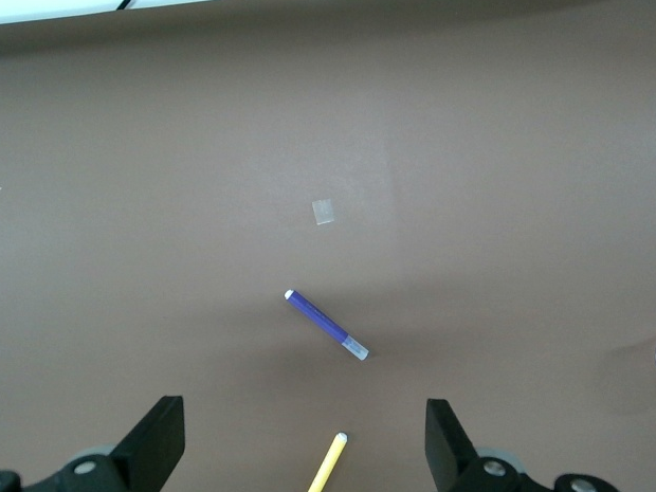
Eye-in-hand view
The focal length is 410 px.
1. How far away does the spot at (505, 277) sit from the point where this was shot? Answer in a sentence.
The z-distance from the camera to the spot at (505, 277) is 531 millimetres.
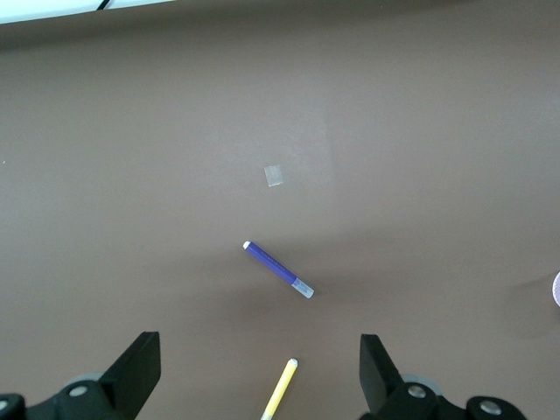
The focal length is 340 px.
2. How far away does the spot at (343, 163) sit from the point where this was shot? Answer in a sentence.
The z-distance from the camera to the spot at (343, 163) is 525 millimetres.
